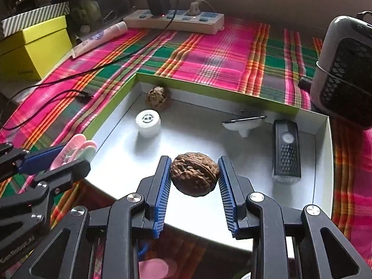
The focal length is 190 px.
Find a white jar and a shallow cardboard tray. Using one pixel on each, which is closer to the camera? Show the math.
White jar: pixel (148, 123), depth ~ 19.8 cm
Shallow cardboard tray: pixel (325, 153), depth ~ 15.1 cm
Depths: 15.1 < 19.8
Closer to the camera: shallow cardboard tray
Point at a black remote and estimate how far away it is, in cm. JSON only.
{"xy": [286, 151], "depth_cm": 16.0}
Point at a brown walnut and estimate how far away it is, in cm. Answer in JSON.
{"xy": [194, 174], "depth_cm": 10.2}
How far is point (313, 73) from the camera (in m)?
0.276
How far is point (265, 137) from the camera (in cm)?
19.7
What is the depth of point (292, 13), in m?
0.400
